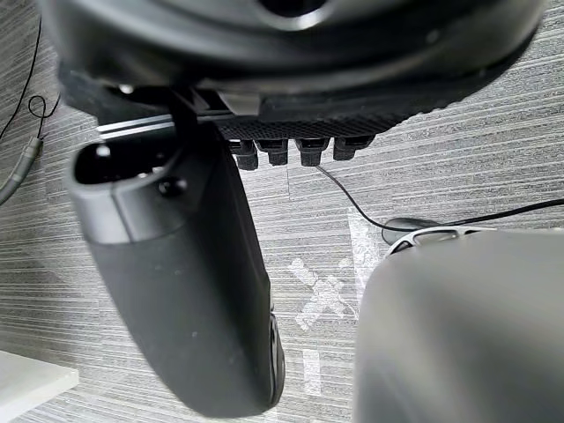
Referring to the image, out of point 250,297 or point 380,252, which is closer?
point 250,297

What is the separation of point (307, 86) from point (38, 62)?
5.087 feet

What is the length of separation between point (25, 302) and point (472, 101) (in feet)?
5.65

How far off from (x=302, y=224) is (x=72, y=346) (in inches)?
41.39

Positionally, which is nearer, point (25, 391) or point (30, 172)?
point (25, 391)

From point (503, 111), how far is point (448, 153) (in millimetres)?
124

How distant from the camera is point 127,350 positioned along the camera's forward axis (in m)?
0.91

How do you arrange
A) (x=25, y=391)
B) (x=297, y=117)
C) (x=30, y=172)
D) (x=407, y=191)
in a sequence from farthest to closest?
1. (x=30, y=172)
2. (x=25, y=391)
3. (x=407, y=191)
4. (x=297, y=117)

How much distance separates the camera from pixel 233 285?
0.211 feet

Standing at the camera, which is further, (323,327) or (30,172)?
(30,172)

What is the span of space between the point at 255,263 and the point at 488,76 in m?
0.07

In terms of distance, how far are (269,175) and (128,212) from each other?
666 millimetres

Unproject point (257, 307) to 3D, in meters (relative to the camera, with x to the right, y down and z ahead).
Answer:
(-0.008, 0.025, 0.072)

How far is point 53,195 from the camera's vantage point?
3.409ft

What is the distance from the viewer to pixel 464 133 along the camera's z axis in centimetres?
55.0

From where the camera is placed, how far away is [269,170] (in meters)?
0.71

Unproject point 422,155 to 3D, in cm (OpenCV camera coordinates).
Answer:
(28.9, -12.8, 57.6)

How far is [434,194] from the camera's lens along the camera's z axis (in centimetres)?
57.3

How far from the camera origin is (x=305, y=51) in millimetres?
48

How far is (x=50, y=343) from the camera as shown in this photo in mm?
1074

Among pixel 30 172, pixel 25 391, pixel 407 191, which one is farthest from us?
pixel 30 172

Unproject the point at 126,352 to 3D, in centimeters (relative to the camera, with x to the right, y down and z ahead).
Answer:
(-55.3, 46.8, 91.4)

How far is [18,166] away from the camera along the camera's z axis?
1015mm
